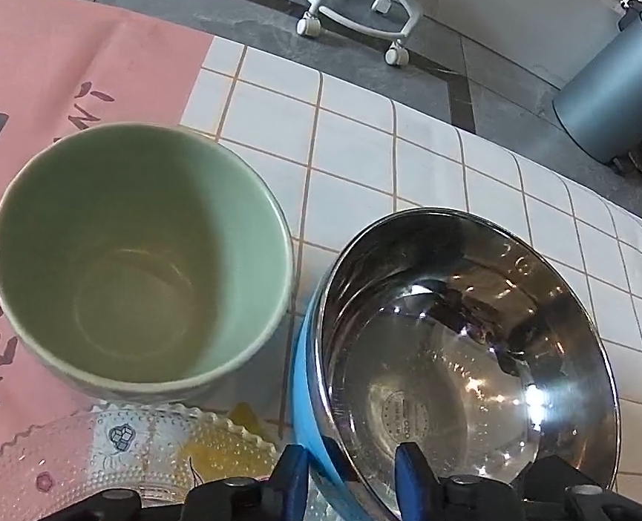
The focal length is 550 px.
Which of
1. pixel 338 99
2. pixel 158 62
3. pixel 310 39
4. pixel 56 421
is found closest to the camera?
pixel 56 421

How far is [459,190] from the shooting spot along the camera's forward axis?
13.13 inches

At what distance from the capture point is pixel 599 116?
4.071ft

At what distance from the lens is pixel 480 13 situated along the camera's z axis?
1.264 meters

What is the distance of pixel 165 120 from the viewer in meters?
0.270

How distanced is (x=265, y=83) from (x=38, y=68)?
130 mm

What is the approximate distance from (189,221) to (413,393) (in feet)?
0.372

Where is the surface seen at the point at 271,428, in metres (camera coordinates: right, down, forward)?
(-0.020, 0.065, 0.209)

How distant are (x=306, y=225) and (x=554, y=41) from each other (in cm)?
131.7

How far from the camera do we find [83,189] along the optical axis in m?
0.190

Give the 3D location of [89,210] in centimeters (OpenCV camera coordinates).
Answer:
(-8.7, -2.0, 19.5)

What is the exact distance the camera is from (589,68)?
1.247 metres

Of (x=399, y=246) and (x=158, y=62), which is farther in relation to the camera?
(x=158, y=62)

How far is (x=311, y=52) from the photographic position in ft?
3.363

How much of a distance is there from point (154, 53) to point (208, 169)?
0.122m

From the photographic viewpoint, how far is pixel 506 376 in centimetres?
21.6

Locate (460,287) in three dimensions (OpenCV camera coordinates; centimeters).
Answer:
(5.6, 1.0, 21.9)

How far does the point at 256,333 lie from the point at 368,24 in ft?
3.584

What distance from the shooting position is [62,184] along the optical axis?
0.587ft

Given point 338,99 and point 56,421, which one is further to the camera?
point 338,99

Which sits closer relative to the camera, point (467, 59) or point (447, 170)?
point (447, 170)

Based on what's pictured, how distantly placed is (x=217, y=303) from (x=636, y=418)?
0.270m

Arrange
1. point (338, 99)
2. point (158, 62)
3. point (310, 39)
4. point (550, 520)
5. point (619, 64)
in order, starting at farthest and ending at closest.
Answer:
point (619, 64)
point (310, 39)
point (338, 99)
point (158, 62)
point (550, 520)
